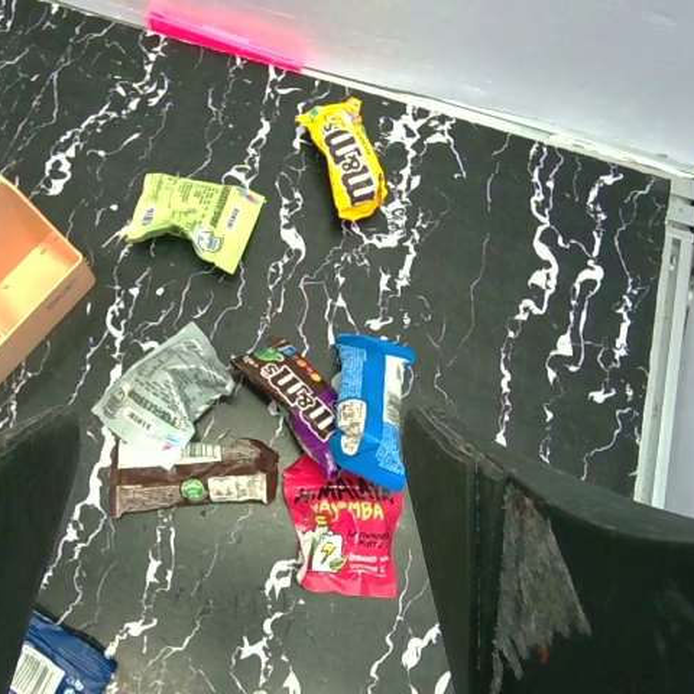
- Left or right of the gripper: the brown wrapper seen at (237, 470)? Format: JSON
- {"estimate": "left"}
